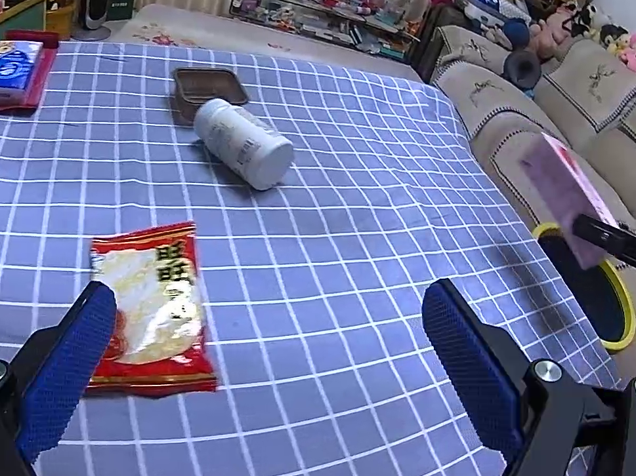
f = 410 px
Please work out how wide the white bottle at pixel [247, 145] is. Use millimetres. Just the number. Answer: 43
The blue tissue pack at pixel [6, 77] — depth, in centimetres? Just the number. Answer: 31.2
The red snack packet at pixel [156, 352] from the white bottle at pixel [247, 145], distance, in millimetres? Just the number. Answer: 170
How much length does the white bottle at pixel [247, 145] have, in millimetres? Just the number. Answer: 90
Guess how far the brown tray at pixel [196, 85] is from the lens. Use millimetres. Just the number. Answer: 383
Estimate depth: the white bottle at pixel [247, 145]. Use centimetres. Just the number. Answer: 30.5
